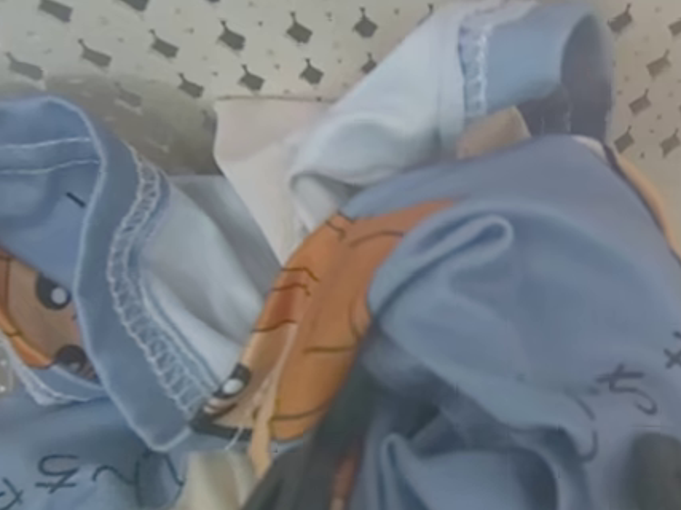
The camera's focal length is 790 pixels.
Taking depth into account, what's the distance between point (x=246, y=0) and point (x=55, y=266)?

~3 inches

Check whether the distance from the camera to point (x=246, y=0) is below 10 inches.

yep

In terms of distance to the camera, which is greater: point (x=455, y=239) or point (x=216, y=490)?

point (x=216, y=490)

From the camera's point of view, is point (x=67, y=486) or point (x=633, y=317) farther away?

point (x=67, y=486)

Where along the depth axis is point (x=55, y=266), counting from the camera?

~7 inches

How much distance separates the camera from point (x=29, y=93)?

~6 inches

What's the distance between point (x=633, y=317) and point (x=455, y=239)?

~1 inch

How far would I have to move to get from point (x=29, y=93) to point (x=67, y=486) in a straight line?

~3 inches

